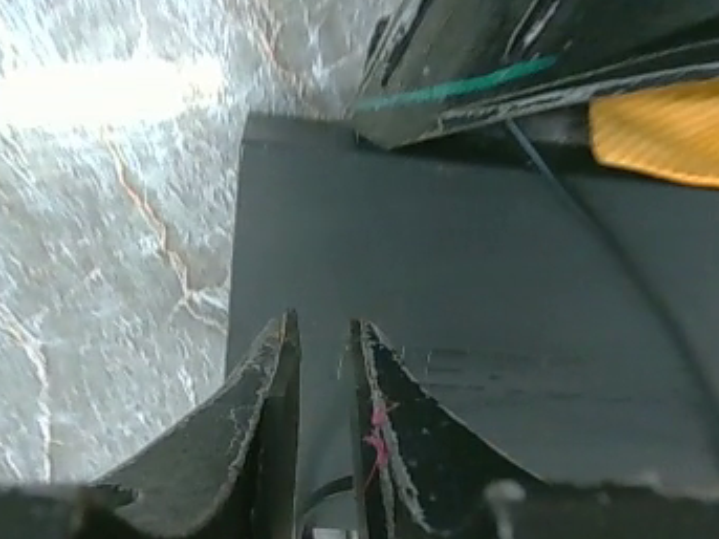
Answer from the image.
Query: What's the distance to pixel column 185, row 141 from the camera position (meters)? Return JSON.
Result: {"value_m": 0.193}
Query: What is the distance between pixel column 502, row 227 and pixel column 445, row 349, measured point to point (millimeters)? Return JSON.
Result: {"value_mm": 32}
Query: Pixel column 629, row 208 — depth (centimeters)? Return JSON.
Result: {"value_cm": 17.9}
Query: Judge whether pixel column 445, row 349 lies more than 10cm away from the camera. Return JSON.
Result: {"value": true}
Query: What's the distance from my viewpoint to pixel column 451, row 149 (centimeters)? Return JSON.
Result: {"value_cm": 17.6}
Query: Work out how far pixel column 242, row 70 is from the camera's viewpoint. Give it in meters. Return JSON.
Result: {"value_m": 0.187}
